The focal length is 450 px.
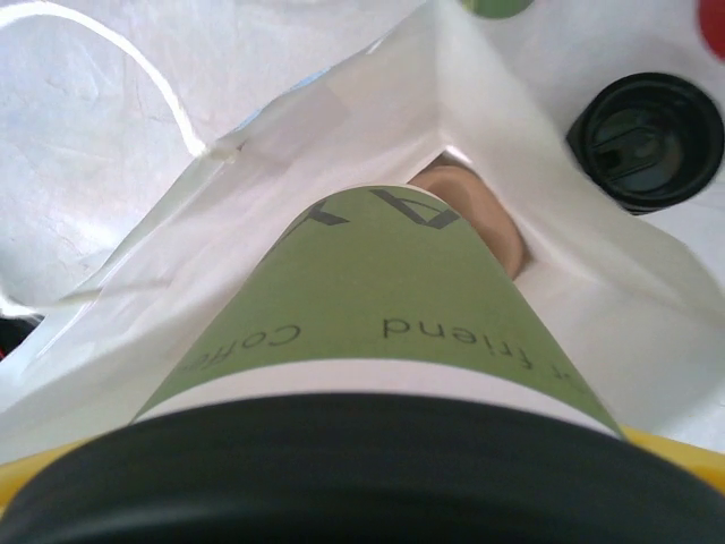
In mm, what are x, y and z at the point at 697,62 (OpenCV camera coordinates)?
(250, -155, 325)

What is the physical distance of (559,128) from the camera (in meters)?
0.344

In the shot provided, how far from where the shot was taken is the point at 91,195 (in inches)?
16.54

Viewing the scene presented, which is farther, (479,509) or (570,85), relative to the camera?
(570,85)

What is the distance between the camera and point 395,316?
6.5cm

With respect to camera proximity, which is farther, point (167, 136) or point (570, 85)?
point (167, 136)

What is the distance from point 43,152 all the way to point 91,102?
0.231 feet

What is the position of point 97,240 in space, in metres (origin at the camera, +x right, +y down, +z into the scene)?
(-0.249, -0.031, 0.425)

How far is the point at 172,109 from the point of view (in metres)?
0.397

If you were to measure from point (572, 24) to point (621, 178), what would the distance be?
0.429 feet

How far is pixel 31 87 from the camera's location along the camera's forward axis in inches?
16.43

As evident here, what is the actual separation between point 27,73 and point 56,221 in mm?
140

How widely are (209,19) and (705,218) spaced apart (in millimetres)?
434

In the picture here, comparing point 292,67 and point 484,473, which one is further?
point 292,67

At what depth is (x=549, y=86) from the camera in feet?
1.127

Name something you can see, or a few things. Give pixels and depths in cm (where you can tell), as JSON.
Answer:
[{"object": "black lid", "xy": [339, 476]}, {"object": "bag", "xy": [339, 125]}, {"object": "takeout coffee", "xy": [375, 306], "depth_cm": 6.7}]

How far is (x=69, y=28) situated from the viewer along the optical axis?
1.327 feet

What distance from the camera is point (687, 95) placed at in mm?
284
